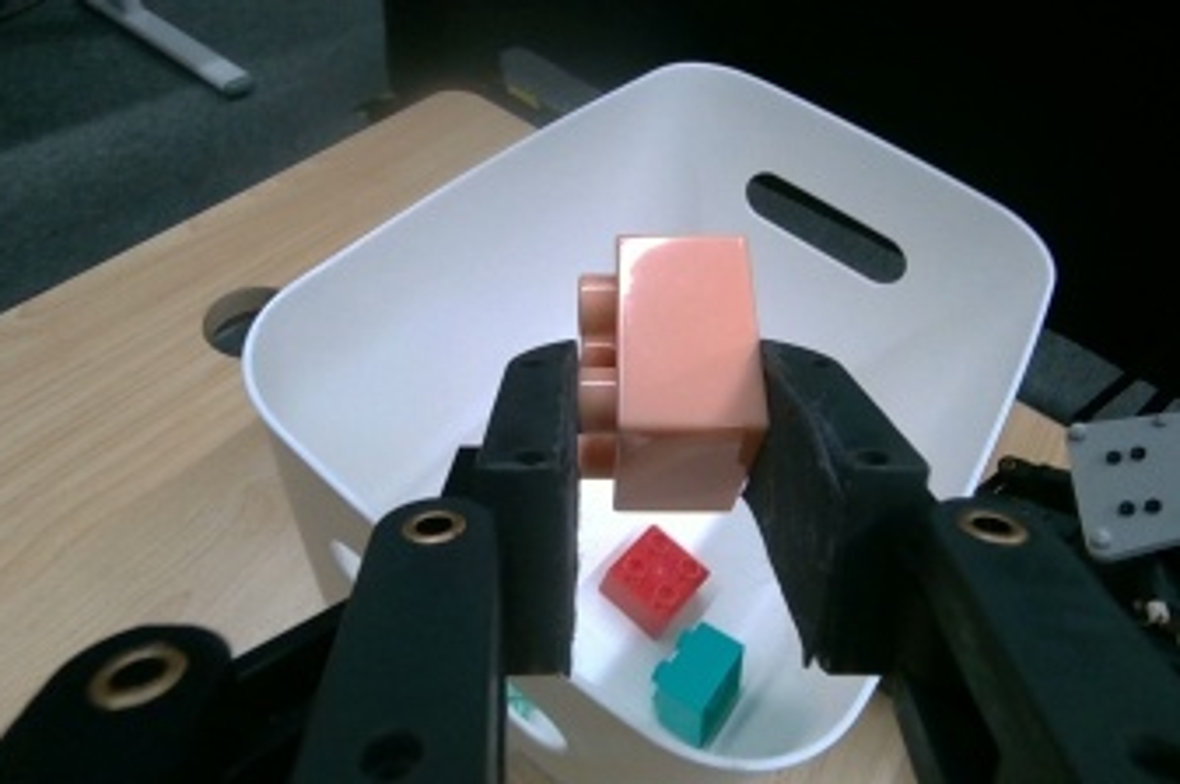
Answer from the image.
<question>Before I do anything, I need to know how wide the red brick at x=656, y=579 is. Measure in metres. Reply in plain English.</question>
<answer>About 0.034 m, judging by the image.</answer>
<question>distance camera the red brick at x=656, y=579
Measure in metres. Reply in plain English.</question>
<answer>Close to 0.302 m.</answer>
